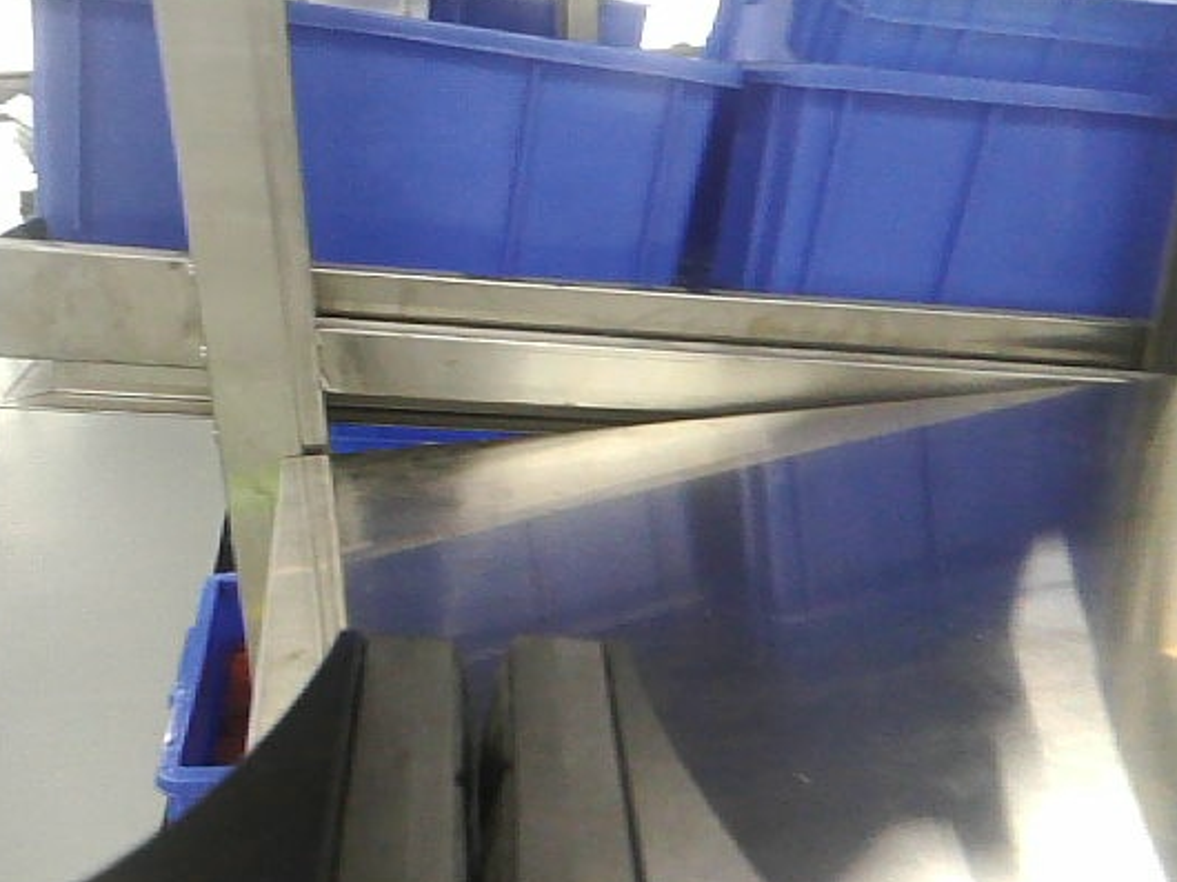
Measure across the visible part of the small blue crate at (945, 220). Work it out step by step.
Actual size ≈ 14.5 cm
Edges: (938, 302), (958, 79)
Size in pixels = √((958 - 938)² + (302 - 79)²) = 224 px
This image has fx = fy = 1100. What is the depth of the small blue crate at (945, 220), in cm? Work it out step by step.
Depth = focal length · actual size / size in pixels = 1100 · 14.5 / 224 = 71.2 cm
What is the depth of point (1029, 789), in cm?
33.4
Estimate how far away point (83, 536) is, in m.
2.240
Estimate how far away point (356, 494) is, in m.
0.592
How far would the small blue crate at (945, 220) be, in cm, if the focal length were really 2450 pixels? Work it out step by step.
Depth = focal length · actual size / size in pixels = 2450 · 14.5 / 224 = 158.6 cm
